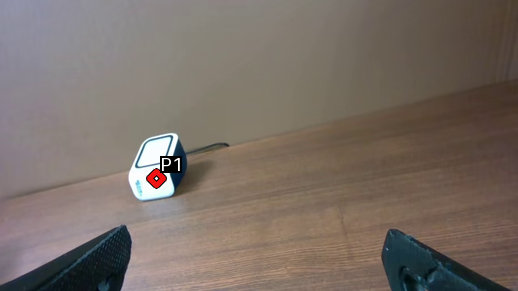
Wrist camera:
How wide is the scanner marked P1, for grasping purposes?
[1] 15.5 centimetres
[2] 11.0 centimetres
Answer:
[2] 11.0 centimetres
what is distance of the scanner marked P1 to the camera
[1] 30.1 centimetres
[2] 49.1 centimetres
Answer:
[2] 49.1 centimetres
